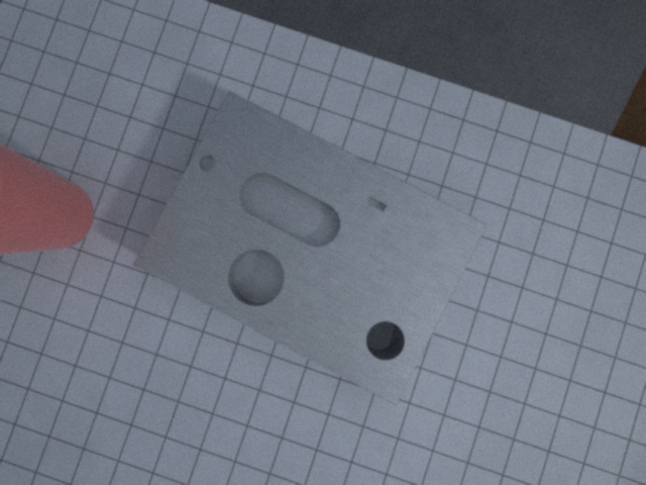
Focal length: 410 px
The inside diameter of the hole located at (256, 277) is 3.5 cm.
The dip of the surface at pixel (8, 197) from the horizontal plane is 84 degrees.
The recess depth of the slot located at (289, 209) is 1.0 cm.
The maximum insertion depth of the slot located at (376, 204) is 0.4 cm.
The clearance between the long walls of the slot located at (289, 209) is 2.9 cm.
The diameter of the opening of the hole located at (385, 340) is 2.4 cm.
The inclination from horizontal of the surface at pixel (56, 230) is 84 degrees.
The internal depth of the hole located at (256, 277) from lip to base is 1.9 cm.
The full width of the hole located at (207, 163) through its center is 1.1 cm.
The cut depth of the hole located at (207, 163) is 0.5 cm.
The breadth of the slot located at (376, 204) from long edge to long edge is 0.5 cm.
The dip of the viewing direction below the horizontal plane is 87 degrees.
